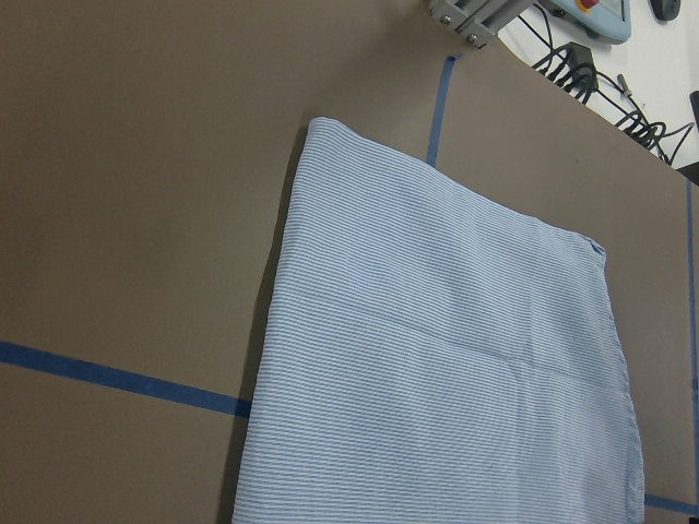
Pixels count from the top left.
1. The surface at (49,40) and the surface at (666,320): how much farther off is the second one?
approximately 26.5cm
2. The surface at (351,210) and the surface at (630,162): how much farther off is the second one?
approximately 22.9cm
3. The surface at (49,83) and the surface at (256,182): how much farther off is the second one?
approximately 5.4cm
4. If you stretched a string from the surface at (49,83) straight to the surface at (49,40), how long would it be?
approximately 2.8cm
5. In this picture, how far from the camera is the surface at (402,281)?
approximately 38.0cm
